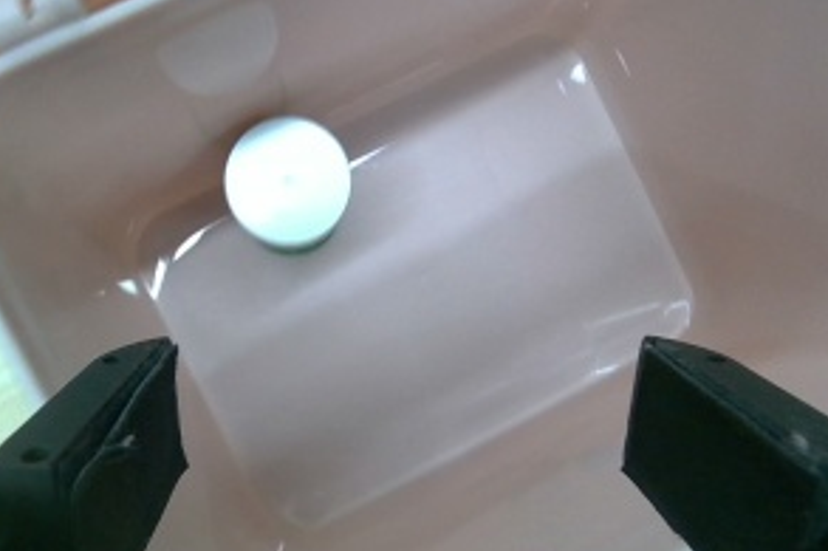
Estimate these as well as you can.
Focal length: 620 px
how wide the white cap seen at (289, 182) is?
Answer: approx. 4.1 cm
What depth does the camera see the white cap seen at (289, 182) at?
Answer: approx. 19.6 cm
